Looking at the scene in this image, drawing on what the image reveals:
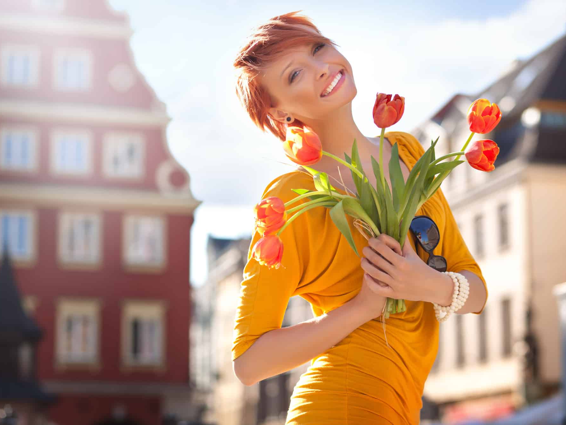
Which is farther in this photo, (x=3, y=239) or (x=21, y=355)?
(x=3, y=239)

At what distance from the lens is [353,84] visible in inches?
91.2

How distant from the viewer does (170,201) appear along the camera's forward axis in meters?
26.4

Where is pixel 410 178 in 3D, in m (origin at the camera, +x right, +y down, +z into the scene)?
(0.28, -0.08, 2.02)

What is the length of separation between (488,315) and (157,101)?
38.1 feet

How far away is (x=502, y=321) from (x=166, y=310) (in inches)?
380

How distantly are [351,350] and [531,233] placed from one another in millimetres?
23085

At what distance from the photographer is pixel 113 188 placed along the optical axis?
26134 millimetres

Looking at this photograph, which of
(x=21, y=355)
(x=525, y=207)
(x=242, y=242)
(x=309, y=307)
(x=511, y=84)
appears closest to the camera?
(x=21, y=355)

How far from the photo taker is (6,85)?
25.6 metres

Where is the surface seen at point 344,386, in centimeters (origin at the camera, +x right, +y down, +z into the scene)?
(14, 39, 205)

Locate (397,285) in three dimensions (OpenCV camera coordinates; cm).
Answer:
(25, 16, 201)

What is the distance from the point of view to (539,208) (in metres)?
24.3

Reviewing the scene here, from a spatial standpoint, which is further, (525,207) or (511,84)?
(511,84)

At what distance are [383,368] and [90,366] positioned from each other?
2457cm

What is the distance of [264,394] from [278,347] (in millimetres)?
47035

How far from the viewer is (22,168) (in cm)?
2561

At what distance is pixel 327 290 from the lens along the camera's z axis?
2.18 meters

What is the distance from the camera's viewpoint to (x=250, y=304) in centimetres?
210

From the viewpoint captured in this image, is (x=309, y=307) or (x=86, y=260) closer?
(x=86, y=260)

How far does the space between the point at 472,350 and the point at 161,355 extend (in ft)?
30.4

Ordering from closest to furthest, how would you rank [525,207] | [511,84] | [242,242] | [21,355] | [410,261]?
[410,261], [21,355], [525,207], [511,84], [242,242]

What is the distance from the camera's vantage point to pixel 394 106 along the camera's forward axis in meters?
2.06
